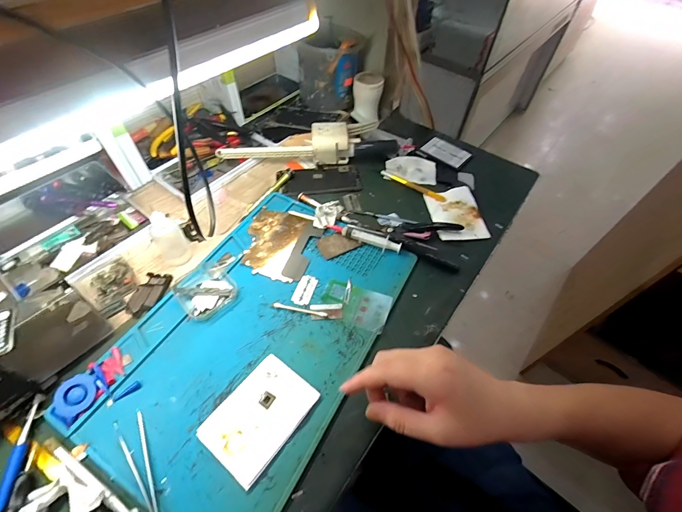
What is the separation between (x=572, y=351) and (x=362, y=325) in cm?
93.9

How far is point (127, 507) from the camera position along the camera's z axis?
0.287 m

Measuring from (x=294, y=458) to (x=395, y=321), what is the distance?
18.2 centimetres

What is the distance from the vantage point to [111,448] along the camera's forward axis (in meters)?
0.312

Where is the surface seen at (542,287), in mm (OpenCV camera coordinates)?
(904, 142, 1491)

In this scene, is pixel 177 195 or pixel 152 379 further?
pixel 177 195

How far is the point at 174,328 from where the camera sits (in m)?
0.386

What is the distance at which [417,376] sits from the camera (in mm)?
269

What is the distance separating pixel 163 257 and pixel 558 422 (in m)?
0.475

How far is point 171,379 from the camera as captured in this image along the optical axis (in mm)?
354

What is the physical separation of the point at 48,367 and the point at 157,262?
0.526 ft

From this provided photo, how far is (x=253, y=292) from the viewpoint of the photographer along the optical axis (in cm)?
41.8

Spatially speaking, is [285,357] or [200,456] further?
[285,357]

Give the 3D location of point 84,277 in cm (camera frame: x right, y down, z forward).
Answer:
(-32.9, 2.7, 42.5)

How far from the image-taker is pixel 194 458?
310 millimetres

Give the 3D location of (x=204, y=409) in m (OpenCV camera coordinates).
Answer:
(-0.138, 0.156, 0.336)

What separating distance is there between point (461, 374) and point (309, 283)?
0.221m

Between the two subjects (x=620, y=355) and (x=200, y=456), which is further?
(x=620, y=355)

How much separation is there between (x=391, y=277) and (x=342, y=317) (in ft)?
0.283

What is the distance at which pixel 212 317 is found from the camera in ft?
1.303

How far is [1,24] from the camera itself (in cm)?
19.9

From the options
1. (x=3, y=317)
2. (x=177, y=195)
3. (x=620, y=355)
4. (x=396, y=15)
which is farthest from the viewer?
(x=620, y=355)

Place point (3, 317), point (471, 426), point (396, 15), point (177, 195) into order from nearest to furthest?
point (471, 426)
point (3, 317)
point (396, 15)
point (177, 195)
